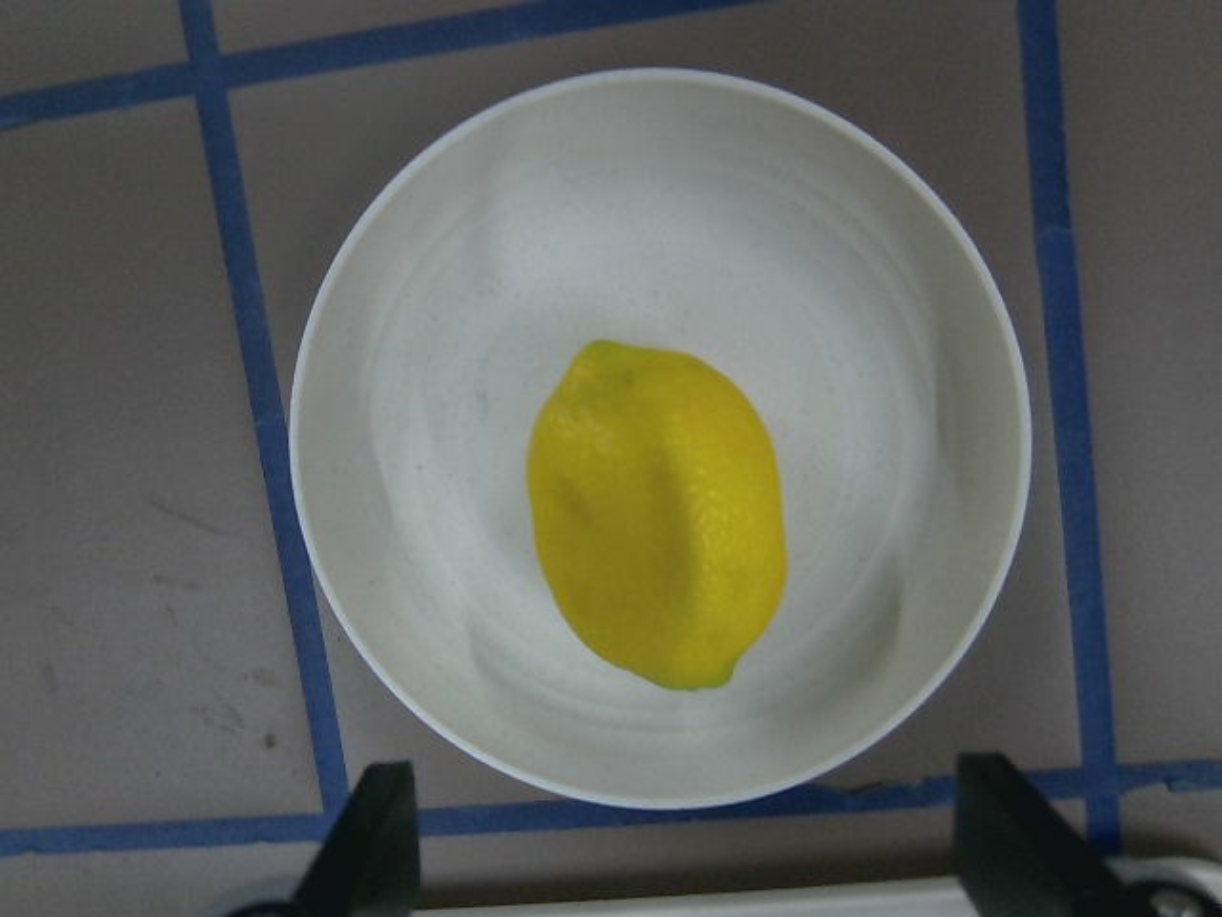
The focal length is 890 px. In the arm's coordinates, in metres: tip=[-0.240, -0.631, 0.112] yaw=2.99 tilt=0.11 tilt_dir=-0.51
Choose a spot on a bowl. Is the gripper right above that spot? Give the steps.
Bowl: pixel (701, 214)
Going straight down, the gripper lands at: (687, 677)
Gap right in the picture ≈ 0.005 m
Gap up in the picture ≈ 0.119 m
Picture right, in the arm's axes = (cos(yaw), sin(yaw)) = (cos(2.99), sin(2.99)) = (-0.989, 0.151)
Picture up, in the arm's axes = (-sin(yaw), cos(yaw)) = (-0.151, -0.989)
Move = gap right × picture right + gap up × picture up = 0.005 × (-0.989, 0.151) + 0.119 × (-0.151, -0.989) = (-0.023, -0.117) m
New position = tip + move = (-0.240, -0.631) + (-0.023, -0.117) = (-0.263, -0.748) m
Length of the move = √((-0.023)² + (-0.117)²) = 0.119 m
Lined up (within 0.02 m)? 0.119 ≥ 0.02, so no
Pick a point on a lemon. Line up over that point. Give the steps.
Lemon: pixel (652, 463)
Going straight down, the gripper lands at: (687, 677)
Gap right in the picture ≈ -0.007 m
Gap up in the picture ≈ 0.054 m
Picture right, in the arm's axes = (cos(yaw), sin(yaw)) = (cos(2.99), sin(2.99)) = (-0.989, 0.151)
Picture up, in the arm's axes = (-sin(yaw), cos(yaw)) = (-0.151, -0.989)
Move = gap right × picture right + gap up × picture up = -0.007 × (-0.989, 0.151) + 0.054 × (-0.151, -0.989) = (-0.001, -0.054) m
New position = tip + move = (-0.240, -0.631) + (-0.001, -0.054) = (-0.241, -0.685) m
Length of the move = √((-0.001)² + (-0.054)²) = 0.054 m
Lined up before moving (within 0.02 m)? 0.054 ≥ 0.02, so no
